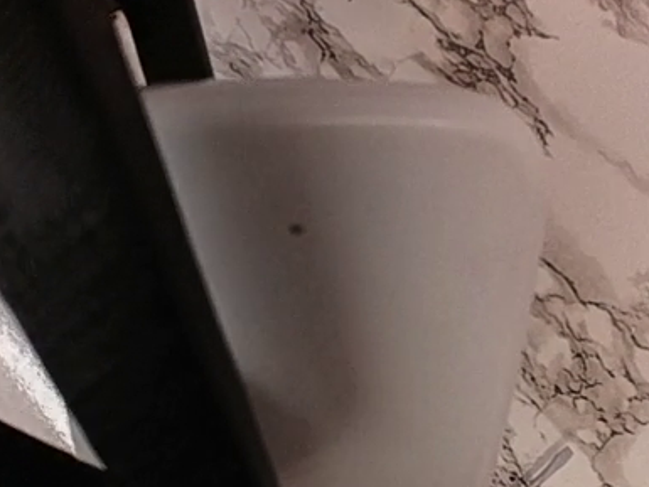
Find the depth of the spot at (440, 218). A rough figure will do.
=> about 6 cm
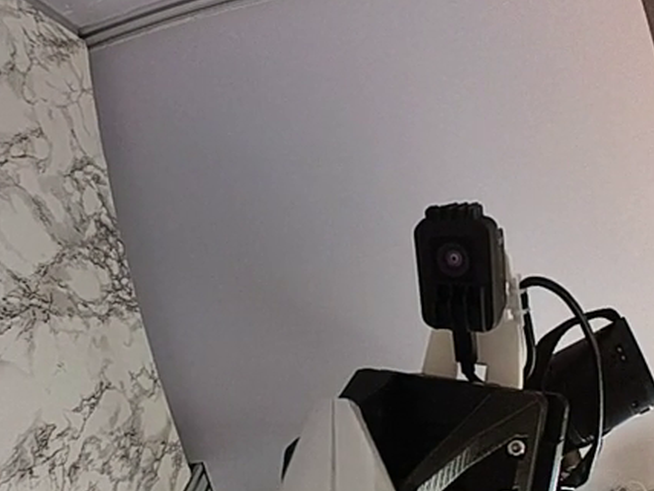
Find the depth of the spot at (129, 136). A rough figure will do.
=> about 76 cm
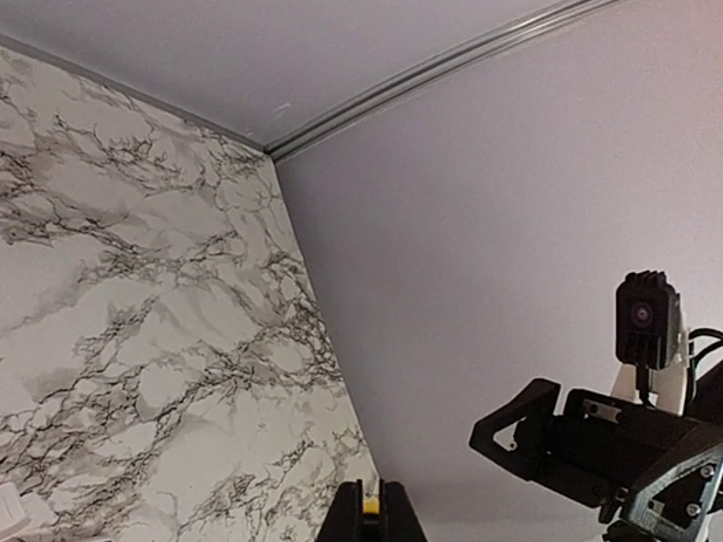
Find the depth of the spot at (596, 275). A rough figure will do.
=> about 66 cm
